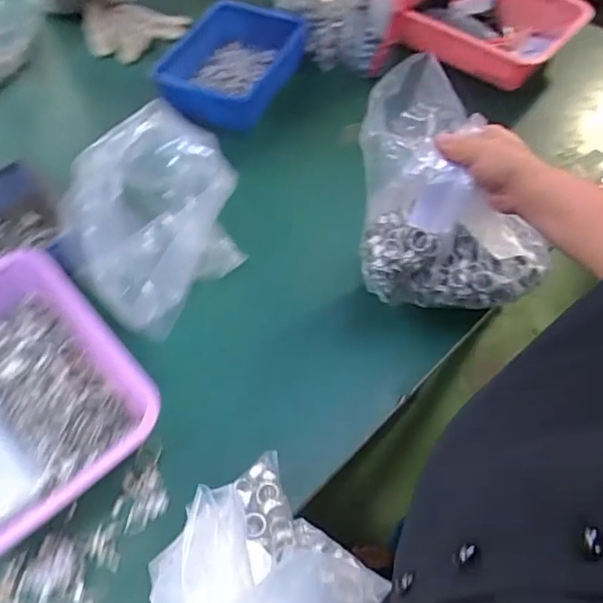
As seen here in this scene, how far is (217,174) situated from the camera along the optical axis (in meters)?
0.64

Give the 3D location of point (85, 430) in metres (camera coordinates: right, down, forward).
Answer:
(-0.234, 0.140, 0.589)

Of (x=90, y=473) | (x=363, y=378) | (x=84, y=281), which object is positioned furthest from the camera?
(x=363, y=378)

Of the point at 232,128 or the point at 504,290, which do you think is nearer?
the point at 504,290

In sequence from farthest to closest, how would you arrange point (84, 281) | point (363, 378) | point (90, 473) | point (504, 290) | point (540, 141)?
point (540, 141)
point (363, 378)
point (84, 281)
point (504, 290)
point (90, 473)

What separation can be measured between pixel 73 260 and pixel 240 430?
31.1cm

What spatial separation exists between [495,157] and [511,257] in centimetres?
12.3

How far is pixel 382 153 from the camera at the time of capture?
58.3 centimetres

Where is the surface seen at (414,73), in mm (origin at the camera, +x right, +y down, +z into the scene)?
(114, -230, 548)

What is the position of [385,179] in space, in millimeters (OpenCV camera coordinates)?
(90, -131, 585)

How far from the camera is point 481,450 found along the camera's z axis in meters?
0.24

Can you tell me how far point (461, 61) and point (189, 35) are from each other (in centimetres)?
52.3

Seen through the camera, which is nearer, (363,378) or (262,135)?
(363,378)

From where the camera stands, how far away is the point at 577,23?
0.95 m

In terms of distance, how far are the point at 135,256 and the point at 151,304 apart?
0.235 feet

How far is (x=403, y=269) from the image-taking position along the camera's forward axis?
0.60m

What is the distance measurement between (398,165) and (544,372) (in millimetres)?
376

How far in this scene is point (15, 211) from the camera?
2.505 feet

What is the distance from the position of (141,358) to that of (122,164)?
0.24m

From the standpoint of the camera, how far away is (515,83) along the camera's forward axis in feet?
3.06

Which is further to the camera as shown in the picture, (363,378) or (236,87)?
(236,87)

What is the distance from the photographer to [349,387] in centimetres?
72.7

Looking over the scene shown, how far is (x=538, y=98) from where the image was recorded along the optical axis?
94.7cm
